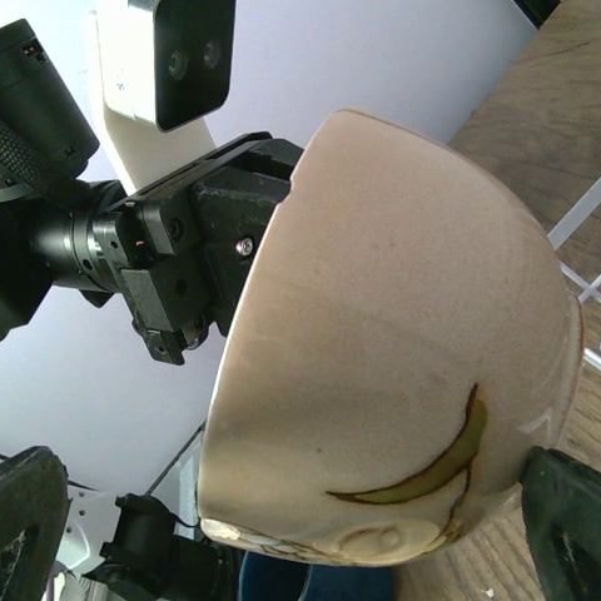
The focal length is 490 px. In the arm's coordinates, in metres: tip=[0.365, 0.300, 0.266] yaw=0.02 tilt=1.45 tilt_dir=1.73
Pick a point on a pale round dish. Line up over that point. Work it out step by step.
Pale round dish: pixel (405, 349)
Going straight down, the gripper lands at: (294, 476)
Gap right in the picture ≈ 0.033 m
Gap up in the picture ≈ 0.006 m
Picture right, in the arm's axes = (cos(yaw), sin(yaw)) = (cos(0.02), sin(0.02)) = (1.000, 0.020)
Picture up, in the arm's axes = (-sin(yaw), cos(yaw)) = (-0.020, 1.000)
Move = gap right × picture right + gap up × picture up = 0.033 × (1.000, 0.020) + 0.006 × (-0.020, 1.000) = (0.033, 0.007) m
Goal = tip + move = (0.365, 0.300) + (0.033, 0.007) = (0.398, 0.307) m
Length of the move = √(0.033² + 0.007²) = 0.034 m
Lined up before the move (within 0.02 m)? 0.034 ≥ 0.02, so no
